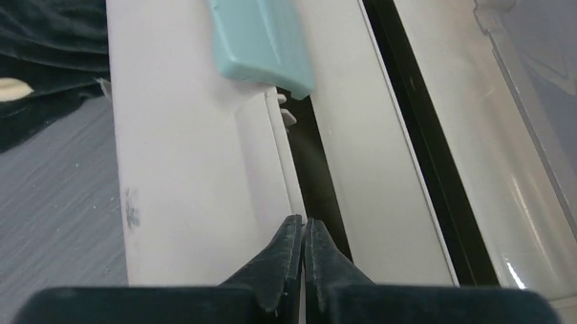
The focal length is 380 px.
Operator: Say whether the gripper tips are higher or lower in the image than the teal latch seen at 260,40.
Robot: In the image, the gripper tips appear lower than the teal latch seen at 260,40.
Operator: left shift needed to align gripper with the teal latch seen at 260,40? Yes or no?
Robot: yes
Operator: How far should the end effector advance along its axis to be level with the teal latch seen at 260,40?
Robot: Looking down the gripper's axis, the fingertips are behind the teal latch seen at 260,40 by 0.08 m.
